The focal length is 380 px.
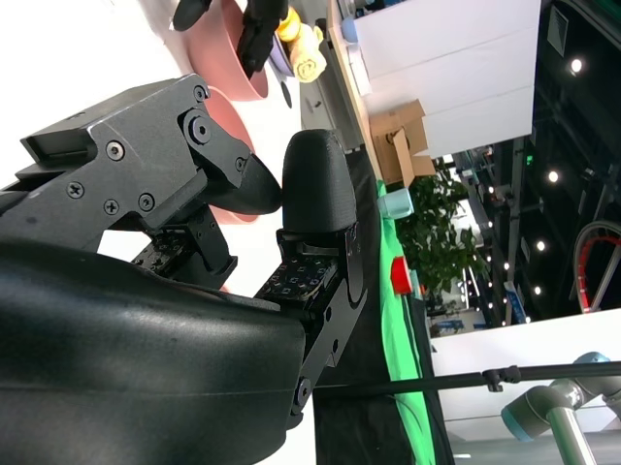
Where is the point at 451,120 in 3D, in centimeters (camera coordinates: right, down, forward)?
(86.3, -71.3, 237.3)

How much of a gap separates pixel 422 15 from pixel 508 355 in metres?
1.91

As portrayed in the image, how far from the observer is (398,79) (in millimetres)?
2201

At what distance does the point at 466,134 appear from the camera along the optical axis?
243.8 centimetres

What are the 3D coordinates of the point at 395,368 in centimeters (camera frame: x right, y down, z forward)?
(18.3, 29.7, 84.7)

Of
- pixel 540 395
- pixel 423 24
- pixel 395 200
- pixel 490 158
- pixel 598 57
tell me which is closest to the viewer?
pixel 395 200

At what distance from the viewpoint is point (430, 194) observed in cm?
385.9

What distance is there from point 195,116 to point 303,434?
493 mm

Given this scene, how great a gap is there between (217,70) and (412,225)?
3.68m

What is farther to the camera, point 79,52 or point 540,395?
point 540,395

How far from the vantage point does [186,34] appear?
416mm

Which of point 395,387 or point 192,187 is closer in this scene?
point 192,187

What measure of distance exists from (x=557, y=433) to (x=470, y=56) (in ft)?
6.15

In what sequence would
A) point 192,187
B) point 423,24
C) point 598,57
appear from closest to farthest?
point 192,187 → point 423,24 → point 598,57

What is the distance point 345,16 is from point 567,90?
9.086 ft

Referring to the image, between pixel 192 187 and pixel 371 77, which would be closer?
pixel 192 187

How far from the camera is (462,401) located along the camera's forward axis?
2169 mm

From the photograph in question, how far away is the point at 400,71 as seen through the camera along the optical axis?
2.17 m

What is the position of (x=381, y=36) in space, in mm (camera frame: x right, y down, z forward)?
(368, -1067, 2039)

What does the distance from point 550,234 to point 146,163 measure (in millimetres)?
5237

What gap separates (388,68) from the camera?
2.15 meters

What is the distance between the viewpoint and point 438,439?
103.2cm

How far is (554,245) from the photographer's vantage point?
447.5 centimetres
